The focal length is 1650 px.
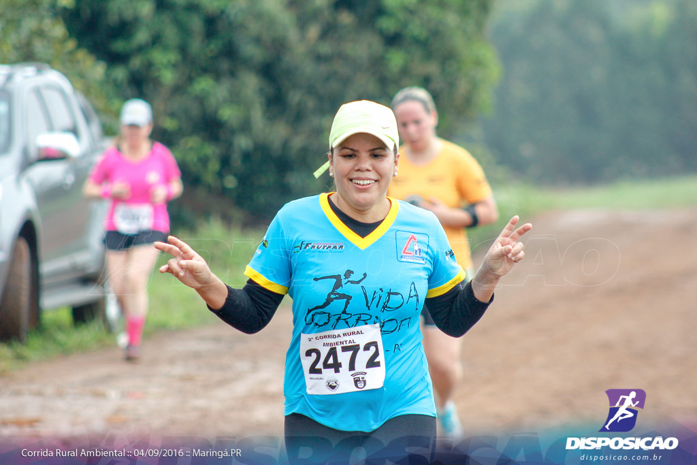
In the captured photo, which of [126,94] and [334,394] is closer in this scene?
[334,394]

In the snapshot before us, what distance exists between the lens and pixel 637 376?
619 inches

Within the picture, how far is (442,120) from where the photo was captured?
32.0 metres

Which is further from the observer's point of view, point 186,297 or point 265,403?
point 186,297

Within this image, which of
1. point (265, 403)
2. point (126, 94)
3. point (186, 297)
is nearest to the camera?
point (265, 403)

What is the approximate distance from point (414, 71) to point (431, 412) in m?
24.4

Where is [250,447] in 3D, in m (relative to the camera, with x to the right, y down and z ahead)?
(-0.36, 0.79, 6.06)

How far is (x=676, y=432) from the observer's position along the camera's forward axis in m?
6.21

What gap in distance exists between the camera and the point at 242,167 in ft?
94.0

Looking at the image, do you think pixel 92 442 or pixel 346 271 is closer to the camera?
pixel 346 271

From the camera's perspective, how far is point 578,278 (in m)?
27.1

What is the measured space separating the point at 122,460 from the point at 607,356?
11.6m

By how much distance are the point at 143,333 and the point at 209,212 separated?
35.5ft

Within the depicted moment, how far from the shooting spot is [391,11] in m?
29.1

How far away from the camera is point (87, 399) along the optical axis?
12.2 m

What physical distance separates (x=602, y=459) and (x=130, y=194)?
355 inches

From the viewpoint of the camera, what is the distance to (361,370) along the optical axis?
5820mm

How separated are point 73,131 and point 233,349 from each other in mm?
2842

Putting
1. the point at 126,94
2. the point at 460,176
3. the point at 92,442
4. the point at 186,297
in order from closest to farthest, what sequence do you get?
the point at 92,442 → the point at 460,176 → the point at 186,297 → the point at 126,94

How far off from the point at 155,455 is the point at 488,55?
2632 cm

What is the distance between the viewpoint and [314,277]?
18.8 ft

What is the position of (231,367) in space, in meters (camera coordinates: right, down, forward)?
(-1.12, 1.28, 15.73)

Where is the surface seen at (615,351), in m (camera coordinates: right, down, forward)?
(2.88, 1.28, 17.81)
